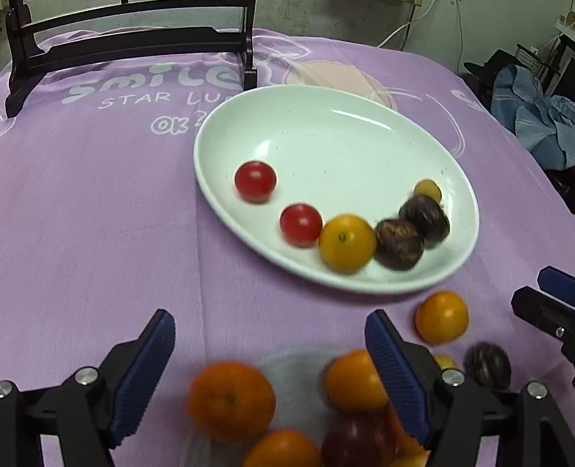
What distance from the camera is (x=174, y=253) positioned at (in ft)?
0.686

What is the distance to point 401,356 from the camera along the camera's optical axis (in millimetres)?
88

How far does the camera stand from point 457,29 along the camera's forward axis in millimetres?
947

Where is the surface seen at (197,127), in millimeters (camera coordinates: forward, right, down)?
(289, -87, -104)

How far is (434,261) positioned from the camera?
0.227m

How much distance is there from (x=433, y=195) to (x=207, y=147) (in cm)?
20.1

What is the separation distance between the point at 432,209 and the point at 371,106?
0.176 meters

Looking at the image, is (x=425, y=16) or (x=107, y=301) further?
(x=425, y=16)

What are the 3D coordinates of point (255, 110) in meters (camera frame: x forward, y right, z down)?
(0.302, -0.031, -0.123)

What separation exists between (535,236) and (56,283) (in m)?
0.464

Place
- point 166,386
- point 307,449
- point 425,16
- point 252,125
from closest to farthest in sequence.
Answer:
point 307,449 → point 166,386 → point 252,125 → point 425,16

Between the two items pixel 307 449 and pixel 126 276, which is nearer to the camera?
pixel 307 449

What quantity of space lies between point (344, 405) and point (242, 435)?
0.057 metres

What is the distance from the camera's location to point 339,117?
0.338 m

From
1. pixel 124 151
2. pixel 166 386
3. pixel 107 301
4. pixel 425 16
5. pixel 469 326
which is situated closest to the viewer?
pixel 166 386

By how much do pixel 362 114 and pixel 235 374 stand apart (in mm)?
307

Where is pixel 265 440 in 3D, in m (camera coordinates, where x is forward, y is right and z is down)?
(0.130, -0.009, 0.100)

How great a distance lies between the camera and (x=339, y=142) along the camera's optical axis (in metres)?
0.321

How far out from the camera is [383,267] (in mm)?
222

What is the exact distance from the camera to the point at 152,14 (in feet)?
2.527

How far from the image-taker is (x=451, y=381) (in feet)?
0.236

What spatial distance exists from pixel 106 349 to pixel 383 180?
0.270 m

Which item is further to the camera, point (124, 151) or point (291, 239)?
point (124, 151)
